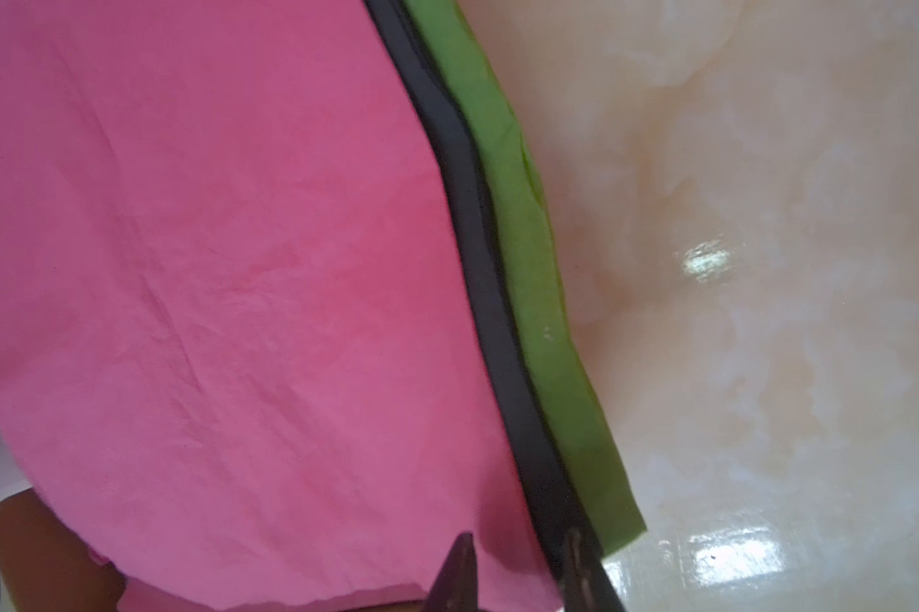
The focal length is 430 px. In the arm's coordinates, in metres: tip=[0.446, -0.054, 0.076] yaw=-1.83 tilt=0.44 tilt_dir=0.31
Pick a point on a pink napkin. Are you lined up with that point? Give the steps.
Pink napkin: pixel (164, 167)
Going straight down, the gripper lands at: (516, 559)
Offset right in the image ≈ -0.100 m
Offset up in the image ≈ 0.084 m
Image right, in the arm's axes = (cos(yaw), sin(yaw)) = (cos(-1.83), sin(-1.83)) = (-0.256, -0.967)
Image up, in the arm's axes = (-sin(yaw), cos(yaw)) = (0.967, -0.256)
Move = offset right * image right + offset up * image up = -0.100 * (-0.256, -0.967) + 0.084 * (0.967, -0.256) = (0.107, 0.075) m
Target = tip + move = (0.446, -0.054) + (0.107, 0.075) = (0.553, 0.021) m
Distance to move = sqrt(0.107^2 + 0.075^2) = 0.131 m
Lined up (within 0.02 m)? 0.131 >= 0.02, so no
